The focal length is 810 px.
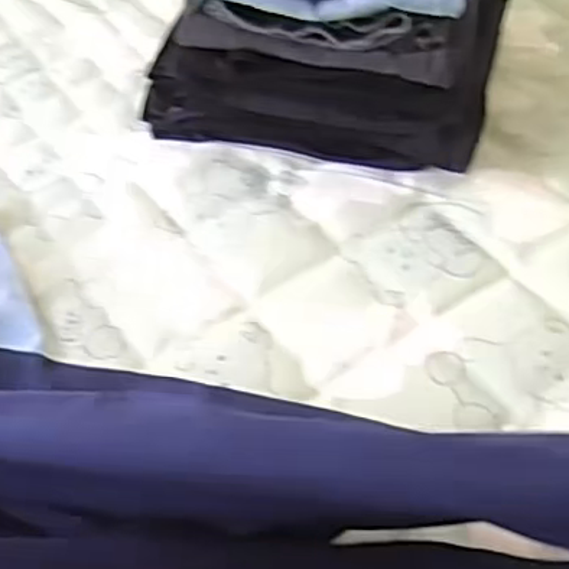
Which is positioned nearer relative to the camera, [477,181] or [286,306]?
[286,306]

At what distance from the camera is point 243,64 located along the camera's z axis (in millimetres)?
753

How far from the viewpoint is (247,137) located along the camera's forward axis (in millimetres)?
856

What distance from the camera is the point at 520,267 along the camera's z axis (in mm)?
755

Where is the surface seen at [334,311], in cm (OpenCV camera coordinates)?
(4.4, 2.3, 72.8)

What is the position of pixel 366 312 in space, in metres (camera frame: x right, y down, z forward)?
(0.072, 0.025, 0.727)

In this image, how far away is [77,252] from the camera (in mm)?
777

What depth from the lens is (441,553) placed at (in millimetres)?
538

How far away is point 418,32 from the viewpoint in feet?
2.37

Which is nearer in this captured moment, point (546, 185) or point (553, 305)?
point (553, 305)

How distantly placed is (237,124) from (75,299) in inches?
9.92

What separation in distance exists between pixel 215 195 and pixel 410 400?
29.3 cm

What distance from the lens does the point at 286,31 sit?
0.74m

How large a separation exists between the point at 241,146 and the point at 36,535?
0.47 m

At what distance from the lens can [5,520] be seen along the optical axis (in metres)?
0.50

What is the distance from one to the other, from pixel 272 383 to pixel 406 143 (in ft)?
0.90

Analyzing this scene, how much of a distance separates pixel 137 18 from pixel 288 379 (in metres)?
0.54

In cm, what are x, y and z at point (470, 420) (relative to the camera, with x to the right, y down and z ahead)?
(14.9, 10.9, 66.8)

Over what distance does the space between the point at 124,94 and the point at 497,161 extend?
0.41m

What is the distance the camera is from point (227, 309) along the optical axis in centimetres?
73.3

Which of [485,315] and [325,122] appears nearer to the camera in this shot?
[485,315]
